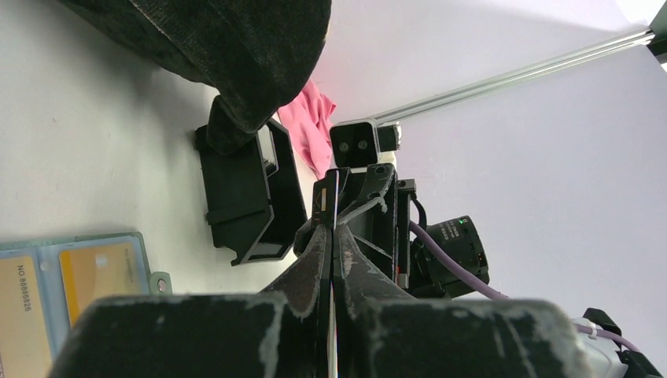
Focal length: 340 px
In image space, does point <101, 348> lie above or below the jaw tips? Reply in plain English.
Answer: In the photo, point <101, 348> is below the jaw tips.
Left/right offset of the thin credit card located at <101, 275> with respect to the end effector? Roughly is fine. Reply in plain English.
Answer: It's 6 in left.
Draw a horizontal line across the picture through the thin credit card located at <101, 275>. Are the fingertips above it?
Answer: Yes.
